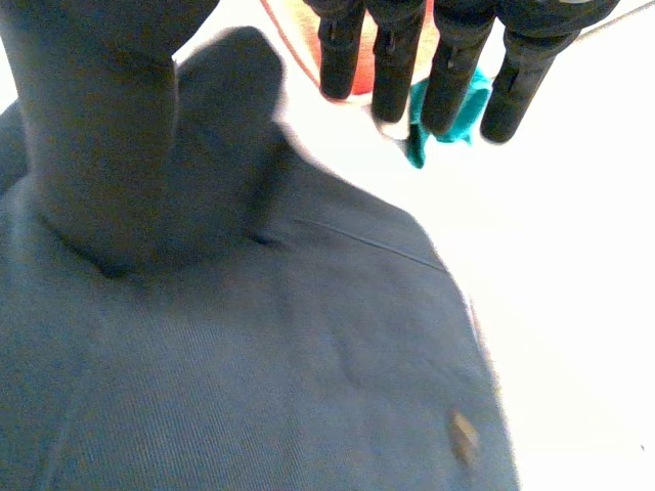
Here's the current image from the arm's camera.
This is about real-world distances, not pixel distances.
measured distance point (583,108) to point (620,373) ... 457 millimetres
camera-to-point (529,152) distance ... 741 millimetres
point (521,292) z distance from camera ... 651 millimetres
